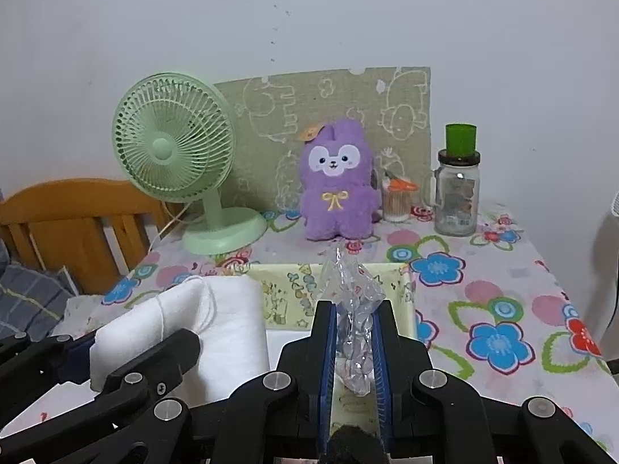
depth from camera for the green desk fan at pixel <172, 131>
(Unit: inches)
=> 17.9
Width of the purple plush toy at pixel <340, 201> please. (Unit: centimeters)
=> 12.3
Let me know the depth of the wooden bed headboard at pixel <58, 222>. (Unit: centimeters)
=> 76.8
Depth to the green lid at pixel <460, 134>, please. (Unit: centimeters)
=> 52.6
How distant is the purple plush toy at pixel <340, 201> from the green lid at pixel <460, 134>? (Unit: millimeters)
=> 226
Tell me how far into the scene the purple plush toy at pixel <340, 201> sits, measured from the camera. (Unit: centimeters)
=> 58.7
